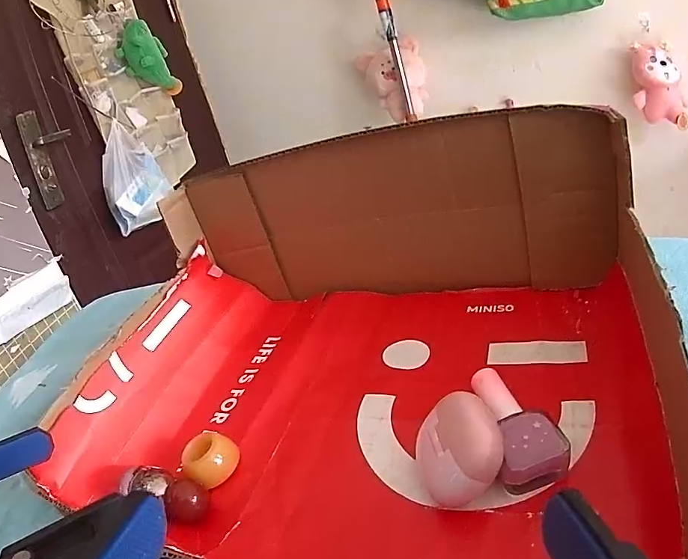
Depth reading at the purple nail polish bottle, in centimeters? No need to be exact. 19 centimeters.
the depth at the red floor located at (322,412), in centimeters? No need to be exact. 27 centimeters.
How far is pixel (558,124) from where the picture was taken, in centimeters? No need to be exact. 27 centimeters.
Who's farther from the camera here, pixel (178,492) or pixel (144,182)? Pixel (144,182).
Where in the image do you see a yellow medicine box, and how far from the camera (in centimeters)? The camera can't see the yellow medicine box from here.
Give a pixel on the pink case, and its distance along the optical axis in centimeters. (460,450), 18 centimeters
